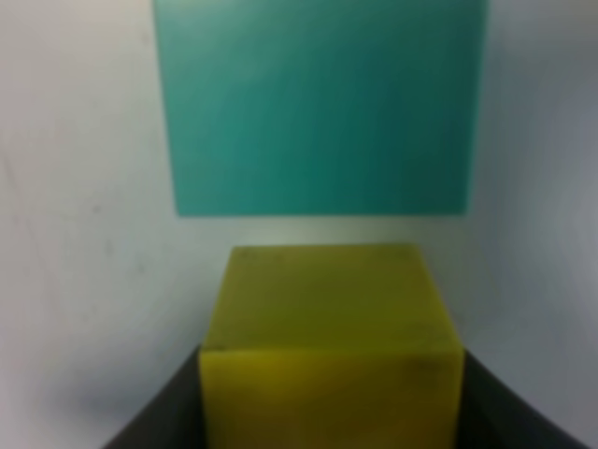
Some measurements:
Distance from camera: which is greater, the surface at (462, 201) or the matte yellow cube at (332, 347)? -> My answer is the surface at (462, 201).
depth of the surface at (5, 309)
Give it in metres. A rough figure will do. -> It's about 0.12 m away.
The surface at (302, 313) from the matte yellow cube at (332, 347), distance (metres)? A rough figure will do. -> 0.01 m
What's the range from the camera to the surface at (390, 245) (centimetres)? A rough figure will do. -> 12 cm from the camera.
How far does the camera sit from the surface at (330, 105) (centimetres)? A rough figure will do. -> Around 11 cm.
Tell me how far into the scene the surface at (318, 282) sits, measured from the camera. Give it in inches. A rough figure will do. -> About 4 in from the camera.
